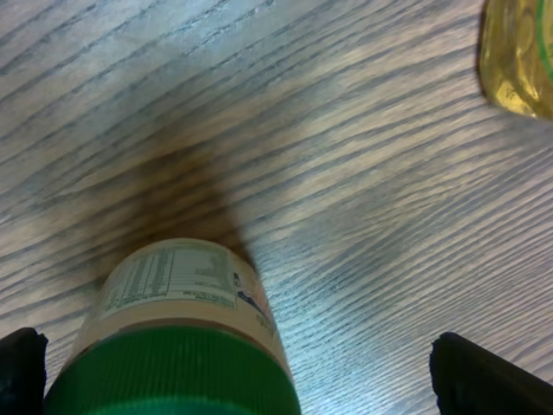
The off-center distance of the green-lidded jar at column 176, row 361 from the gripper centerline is 0.014 meters to the left.
